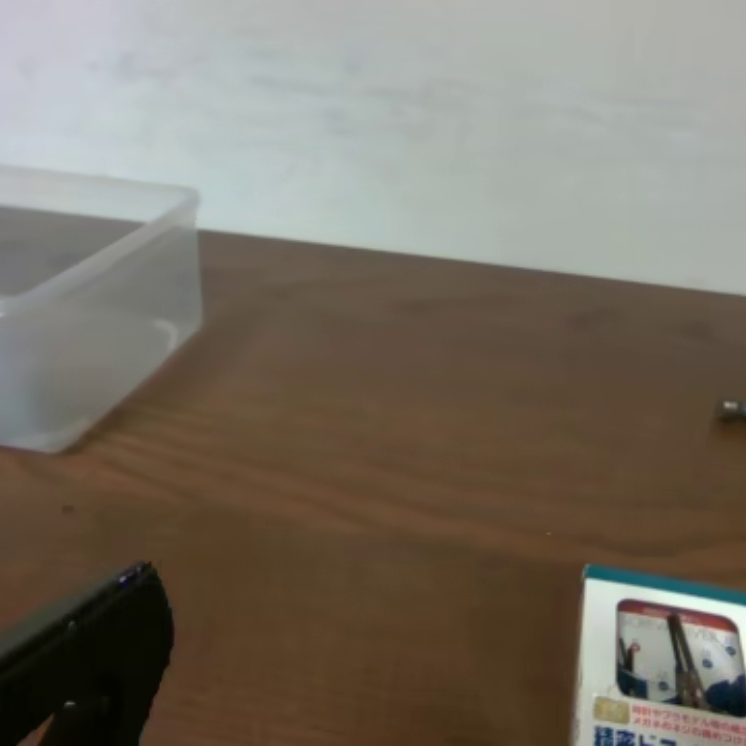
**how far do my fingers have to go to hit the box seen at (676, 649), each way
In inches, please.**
right by 3.2, down by 5.5 and forward by 4.8

